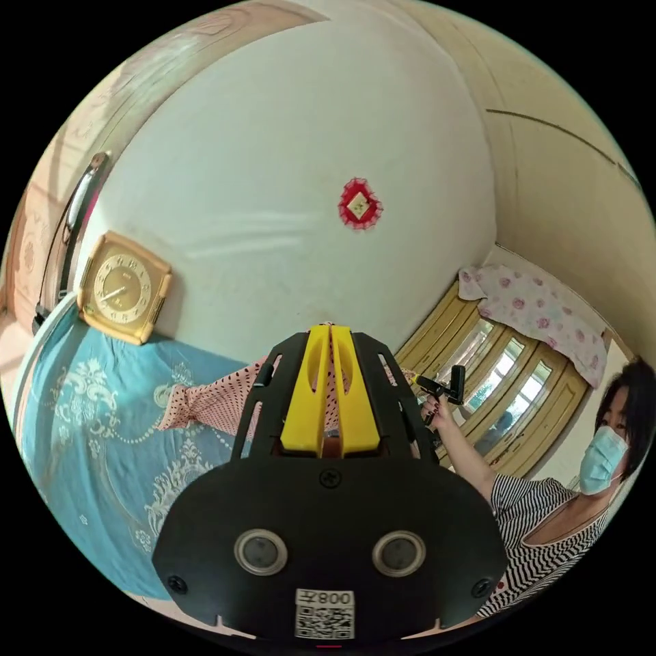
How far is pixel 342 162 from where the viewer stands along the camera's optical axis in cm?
69.8

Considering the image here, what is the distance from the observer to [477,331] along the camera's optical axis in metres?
1.658

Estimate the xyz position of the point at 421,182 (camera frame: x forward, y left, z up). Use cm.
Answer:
(95.2, -60.3, 101.9)

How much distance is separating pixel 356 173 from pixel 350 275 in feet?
1.958

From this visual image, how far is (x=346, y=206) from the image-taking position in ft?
2.831

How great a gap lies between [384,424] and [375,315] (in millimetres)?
1523

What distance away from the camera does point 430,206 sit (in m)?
1.118

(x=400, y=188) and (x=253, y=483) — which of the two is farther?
(x=400, y=188)

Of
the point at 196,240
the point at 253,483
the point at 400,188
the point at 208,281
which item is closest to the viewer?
the point at 253,483

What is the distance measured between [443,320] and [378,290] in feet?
3.607

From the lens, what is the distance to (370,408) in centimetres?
7.3

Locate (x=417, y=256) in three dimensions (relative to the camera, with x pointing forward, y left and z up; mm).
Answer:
(1377, -692, 628)

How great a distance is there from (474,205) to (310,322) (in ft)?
6.565

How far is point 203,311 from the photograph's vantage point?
79.8cm

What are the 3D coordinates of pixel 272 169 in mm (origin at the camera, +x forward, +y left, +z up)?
(591, 242, 680)

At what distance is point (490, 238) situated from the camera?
1.906 metres

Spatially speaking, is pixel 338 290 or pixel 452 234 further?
pixel 452 234

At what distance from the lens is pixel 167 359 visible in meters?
0.661

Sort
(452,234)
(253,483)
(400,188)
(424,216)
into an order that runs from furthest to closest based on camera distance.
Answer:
(452,234), (424,216), (400,188), (253,483)

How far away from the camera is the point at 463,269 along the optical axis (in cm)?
187.9

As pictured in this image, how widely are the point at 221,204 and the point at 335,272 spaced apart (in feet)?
2.292

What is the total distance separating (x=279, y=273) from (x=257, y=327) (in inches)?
12.81
